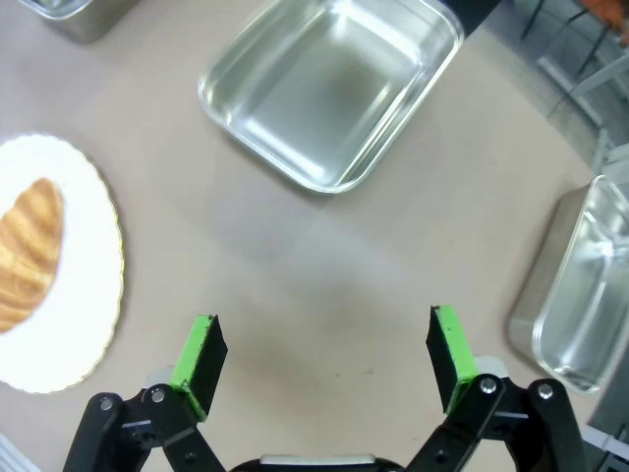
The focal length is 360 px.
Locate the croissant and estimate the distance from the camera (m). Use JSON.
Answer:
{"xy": [26, 255], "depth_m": 0.205}

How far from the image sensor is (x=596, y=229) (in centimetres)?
29.4

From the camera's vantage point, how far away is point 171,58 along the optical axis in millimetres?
259

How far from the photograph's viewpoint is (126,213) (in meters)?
0.251

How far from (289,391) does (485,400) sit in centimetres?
20.0

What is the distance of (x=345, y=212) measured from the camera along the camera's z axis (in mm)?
269

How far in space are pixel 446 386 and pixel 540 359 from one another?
0.199 metres

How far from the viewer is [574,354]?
0.284 meters

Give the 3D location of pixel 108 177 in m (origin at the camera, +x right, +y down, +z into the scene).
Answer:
(-0.166, -0.053, 0.250)

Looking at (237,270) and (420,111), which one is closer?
(237,270)

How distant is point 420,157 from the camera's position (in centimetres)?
27.8

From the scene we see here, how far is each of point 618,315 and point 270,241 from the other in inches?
13.49

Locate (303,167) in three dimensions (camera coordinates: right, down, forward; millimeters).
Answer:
(-9, -57, 264)

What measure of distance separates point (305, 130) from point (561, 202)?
9.83 inches

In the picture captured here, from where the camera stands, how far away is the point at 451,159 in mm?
281

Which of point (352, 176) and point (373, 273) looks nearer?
point (352, 176)

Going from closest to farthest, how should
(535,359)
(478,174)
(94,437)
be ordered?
(94,437)
(535,359)
(478,174)

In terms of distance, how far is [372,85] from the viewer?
271mm
